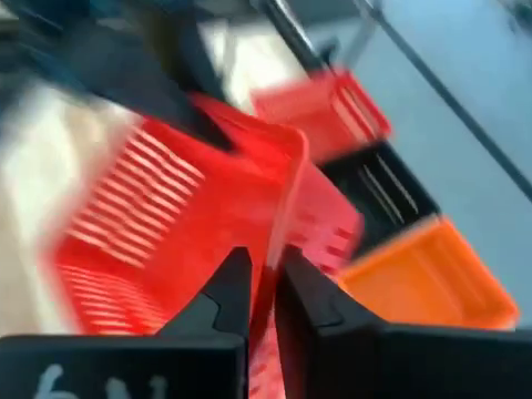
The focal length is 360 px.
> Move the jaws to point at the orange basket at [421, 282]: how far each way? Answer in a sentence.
Before approaching the orange basket at [421, 282], the arm must first move 0.211 meters right and 0.167 meters down.
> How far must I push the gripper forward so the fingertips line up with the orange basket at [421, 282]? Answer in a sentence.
The approach depth from the fingertips to the orange basket at [421, 282] is about 0.242 meters.
